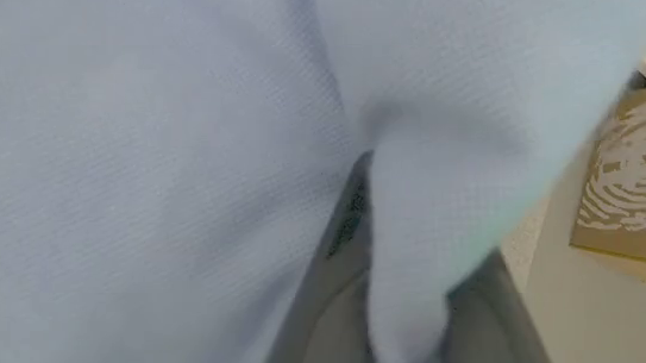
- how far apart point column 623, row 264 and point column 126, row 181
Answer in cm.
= 74.6
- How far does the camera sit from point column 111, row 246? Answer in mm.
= 118
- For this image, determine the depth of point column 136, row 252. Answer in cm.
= 11.7
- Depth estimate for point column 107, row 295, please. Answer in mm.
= 118
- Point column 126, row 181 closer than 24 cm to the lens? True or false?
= True
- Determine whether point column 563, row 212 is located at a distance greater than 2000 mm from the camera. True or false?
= False
